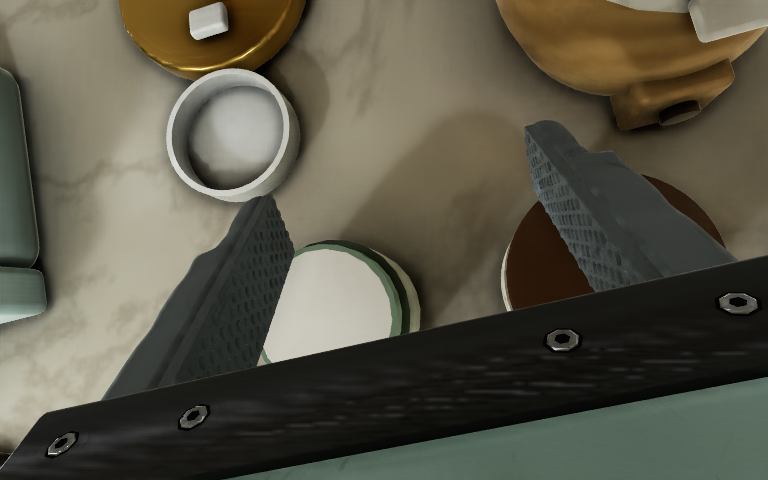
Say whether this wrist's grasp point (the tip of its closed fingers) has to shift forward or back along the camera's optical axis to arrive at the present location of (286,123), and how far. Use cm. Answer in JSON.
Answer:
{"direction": "forward", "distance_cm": 9.5}

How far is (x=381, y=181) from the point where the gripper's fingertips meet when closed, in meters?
0.103

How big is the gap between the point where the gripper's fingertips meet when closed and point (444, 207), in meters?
0.098

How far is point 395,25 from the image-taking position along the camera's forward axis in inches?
11.62

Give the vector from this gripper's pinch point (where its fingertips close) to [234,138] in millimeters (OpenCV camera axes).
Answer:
(-90, -41, 117)

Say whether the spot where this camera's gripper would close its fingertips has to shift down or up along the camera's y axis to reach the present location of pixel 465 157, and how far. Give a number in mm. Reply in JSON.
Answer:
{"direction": "up", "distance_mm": 27}

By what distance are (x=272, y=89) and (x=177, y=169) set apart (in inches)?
2.62

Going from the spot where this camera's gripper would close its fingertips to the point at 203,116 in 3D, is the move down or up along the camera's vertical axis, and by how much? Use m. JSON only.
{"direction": "up", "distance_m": 0.054}

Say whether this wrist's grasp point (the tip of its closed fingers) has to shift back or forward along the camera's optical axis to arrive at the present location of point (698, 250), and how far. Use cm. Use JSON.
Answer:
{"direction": "back", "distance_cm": 9.3}

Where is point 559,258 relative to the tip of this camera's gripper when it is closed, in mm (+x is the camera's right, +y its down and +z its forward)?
(61, 23, 21)

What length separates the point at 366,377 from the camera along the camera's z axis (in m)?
0.071

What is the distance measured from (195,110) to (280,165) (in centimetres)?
6.8

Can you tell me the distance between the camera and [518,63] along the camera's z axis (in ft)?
0.923

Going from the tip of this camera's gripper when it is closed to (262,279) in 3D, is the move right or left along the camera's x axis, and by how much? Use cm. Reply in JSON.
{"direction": "left", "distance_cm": 4.2}

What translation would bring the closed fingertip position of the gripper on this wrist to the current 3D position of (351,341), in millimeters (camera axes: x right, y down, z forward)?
(-20, 57, 33)

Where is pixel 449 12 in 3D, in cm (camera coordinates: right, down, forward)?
(3.5, -12.3, 29.1)

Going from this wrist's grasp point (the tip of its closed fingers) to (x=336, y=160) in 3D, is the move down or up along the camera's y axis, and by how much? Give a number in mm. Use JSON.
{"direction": "up", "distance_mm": 27}

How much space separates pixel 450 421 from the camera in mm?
61

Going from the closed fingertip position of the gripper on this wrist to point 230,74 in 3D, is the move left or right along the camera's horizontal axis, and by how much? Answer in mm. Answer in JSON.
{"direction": "left", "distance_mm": 89}

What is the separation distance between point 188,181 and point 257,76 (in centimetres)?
6.7
